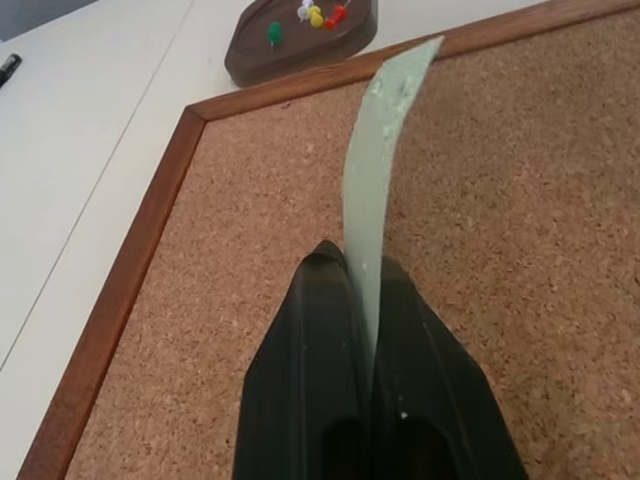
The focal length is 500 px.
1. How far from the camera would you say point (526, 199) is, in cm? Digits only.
14.5
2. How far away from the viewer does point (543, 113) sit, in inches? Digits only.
6.4
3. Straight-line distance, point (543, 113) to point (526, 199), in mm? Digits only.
37
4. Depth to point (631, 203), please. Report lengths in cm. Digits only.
13.2
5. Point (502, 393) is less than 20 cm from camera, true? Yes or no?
Yes
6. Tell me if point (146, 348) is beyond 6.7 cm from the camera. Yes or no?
Yes
